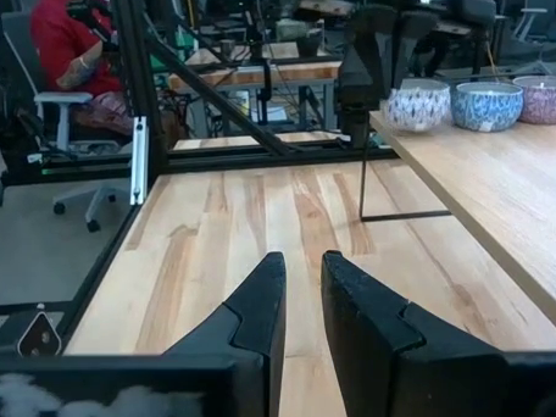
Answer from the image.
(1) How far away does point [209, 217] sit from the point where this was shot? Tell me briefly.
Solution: In camera coordinates, point [209, 217] has a depth of 22.0 inches.
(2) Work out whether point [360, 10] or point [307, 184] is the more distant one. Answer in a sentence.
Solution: In terms of distance to the camera, between point [360, 10] and point [307, 184] the larger belongs to point [307, 184].
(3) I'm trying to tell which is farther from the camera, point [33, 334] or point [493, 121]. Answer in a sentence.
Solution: Measured from the camera, the farther of point [33, 334] and point [493, 121] is point [493, 121].
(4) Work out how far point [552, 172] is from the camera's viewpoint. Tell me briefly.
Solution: The depth of point [552, 172] is 11.3 inches.
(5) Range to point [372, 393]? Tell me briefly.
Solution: Along the camera's viewing axis, point [372, 393] is 2.8 inches out.
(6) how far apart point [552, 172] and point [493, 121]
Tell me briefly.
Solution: The distance from point [552, 172] to point [493, 121] is 3.9 inches.
